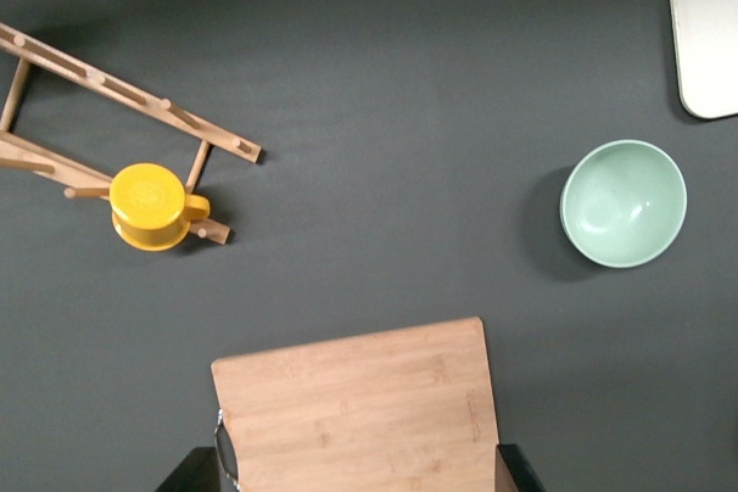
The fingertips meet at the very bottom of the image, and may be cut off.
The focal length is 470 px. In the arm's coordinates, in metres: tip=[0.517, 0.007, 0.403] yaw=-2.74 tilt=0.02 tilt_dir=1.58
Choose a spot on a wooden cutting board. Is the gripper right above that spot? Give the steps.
Wooden cutting board: pixel (359, 421)
Where the gripper would land: (383, 311)
Gap right in the picture ≈ -0.031 m
Gap up in the picture ≈ -0.135 m
Picture right, in the arm's axes = (cos(yaw), sin(yaw)) = (cos(-2.74), sin(-2.74)) = (-0.920, -0.391)
Picture up, in the arm's axes = (-sin(yaw), cos(yaw)) = (0.391, -0.920)
Move = gap right × picture right + gap up × picture up = -0.031 × (-0.920, -0.391) + (-0.135) × (0.391, -0.920) = (-0.024, 0.136) m
Goal = tip + move = (0.517, 0.007) + (-0.024, 0.136) = (0.493, 0.143) m
Length of the move = √((-0.024)² + 0.136²) = 0.138 m
Lined up (within 0.02 m)? 0.138 ≥ 0.02, so no
